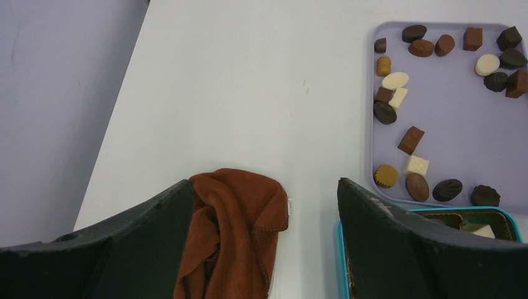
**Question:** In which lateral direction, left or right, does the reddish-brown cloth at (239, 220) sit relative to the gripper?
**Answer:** For the reddish-brown cloth at (239, 220), it's left.

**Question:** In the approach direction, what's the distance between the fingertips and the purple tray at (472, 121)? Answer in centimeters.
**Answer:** 18.9cm more.

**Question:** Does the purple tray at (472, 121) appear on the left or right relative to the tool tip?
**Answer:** The answer is right.

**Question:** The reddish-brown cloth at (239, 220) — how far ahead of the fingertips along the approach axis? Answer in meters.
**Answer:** Roughly 0.066m.

